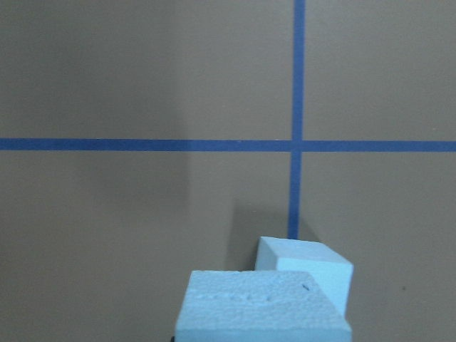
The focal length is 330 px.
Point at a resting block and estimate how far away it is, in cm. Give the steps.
Location: (306, 266)
Edge pixels: (259, 241), (350, 288)
Size in pixels = √((350 − 259)² + (288 − 241)²) = 102 px
Real size ≈ 8.1 cm
Depth = focal length × real size ÷ size in pixels = 330 × 8.1 ÷ 102 = 26.2 cm
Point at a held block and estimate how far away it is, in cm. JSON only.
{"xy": [260, 310], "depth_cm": 11.7}
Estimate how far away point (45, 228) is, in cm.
28.0
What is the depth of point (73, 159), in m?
0.278
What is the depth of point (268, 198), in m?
0.297
